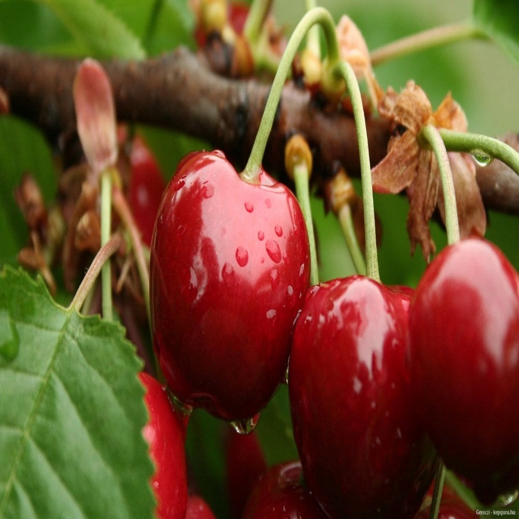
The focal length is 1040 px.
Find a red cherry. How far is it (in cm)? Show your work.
Location: (227, 286)
Opposite edges: (222, 155), (224, 419)
Apparent size = sqrt((224 - 222)^2 + (419 - 155)^2) = 264 px
Physical size: about 2.3 cm
Distance = focal length * physical size / apparent size = 1040 * 2.3 / 264 = 9.1 cm
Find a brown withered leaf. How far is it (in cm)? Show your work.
Location: (424, 166)
Opposite edges: (404, 89), (434, 252)
Apparent size = sqrt((434 - 404)^2 + (252 - 89)^2) = 166 px
Physical size: about 1.7 cm
Distance = focal length * physical size / apparent size = 1040 * 1.7 / 166 = 10.7 cm
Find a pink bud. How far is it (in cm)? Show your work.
Location: (95, 115)
Opposite edges: (88, 58), (103, 170)
Apparent size = sqrt((103 - 88)^2 + (170 - 58)^2) = 113 px
Physical size: about 1.4 cm
Distance = focal length * physical size / apparent size = 1040 * 1.4 / 113 = 12.9 cm
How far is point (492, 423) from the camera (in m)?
0.084
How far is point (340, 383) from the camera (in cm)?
8.8
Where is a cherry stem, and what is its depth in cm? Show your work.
Location: (364, 168)
Opposite edges: (345, 61), (378, 281)
Apparent size = sqrt((378 - 345)^2 + (281 - 61)^2) = 222 px
Physical size: about 2.1 cm
Distance = focal length * physical size / apparent size = 1040 * 2.1 / 222 = 9.8 cm
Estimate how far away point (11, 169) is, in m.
0.154
